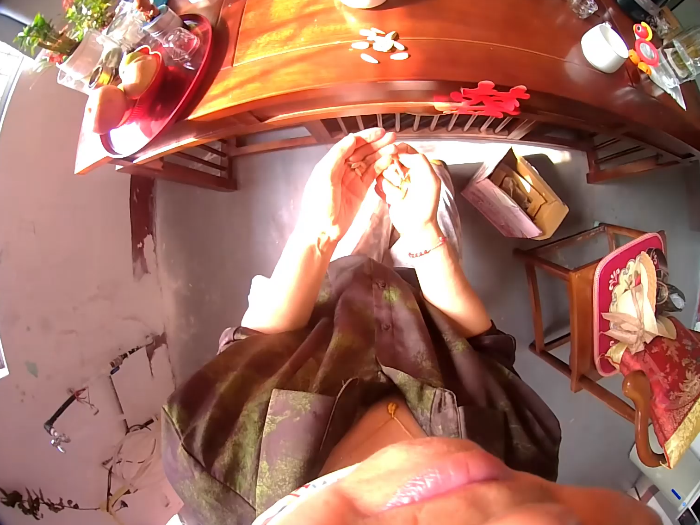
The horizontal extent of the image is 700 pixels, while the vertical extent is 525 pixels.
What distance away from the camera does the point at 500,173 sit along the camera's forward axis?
802 mm

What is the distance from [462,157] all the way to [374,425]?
1.04 metres

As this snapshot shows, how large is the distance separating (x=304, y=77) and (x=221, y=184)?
2.861 ft

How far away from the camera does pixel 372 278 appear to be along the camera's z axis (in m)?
0.41

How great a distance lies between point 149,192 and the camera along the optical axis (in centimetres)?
110.2

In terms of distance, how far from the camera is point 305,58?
336 mm

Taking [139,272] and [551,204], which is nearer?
[551,204]

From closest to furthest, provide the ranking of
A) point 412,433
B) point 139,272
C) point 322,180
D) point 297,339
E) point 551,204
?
point 412,433 < point 322,180 < point 297,339 < point 551,204 < point 139,272

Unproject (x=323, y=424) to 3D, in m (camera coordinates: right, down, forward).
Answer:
(-0.019, 0.115, 0.178)

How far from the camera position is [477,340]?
1.166ft

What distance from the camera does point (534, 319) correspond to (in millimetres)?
904

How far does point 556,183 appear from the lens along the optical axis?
92.9cm

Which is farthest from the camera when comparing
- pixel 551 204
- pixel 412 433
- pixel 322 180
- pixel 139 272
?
pixel 139 272

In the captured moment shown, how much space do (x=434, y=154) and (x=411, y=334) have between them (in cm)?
85.4

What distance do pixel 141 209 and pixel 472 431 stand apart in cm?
143.9

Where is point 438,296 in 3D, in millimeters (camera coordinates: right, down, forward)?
(122, 46, 376)

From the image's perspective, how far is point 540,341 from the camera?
2.951 feet

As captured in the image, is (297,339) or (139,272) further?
(139,272)

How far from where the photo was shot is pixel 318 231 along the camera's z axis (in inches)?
12.92

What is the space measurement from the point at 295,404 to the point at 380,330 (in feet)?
0.54

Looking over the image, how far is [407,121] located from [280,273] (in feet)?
2.48

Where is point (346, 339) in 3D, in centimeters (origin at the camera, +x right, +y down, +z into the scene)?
(-0.4, 8.3, 30.1)
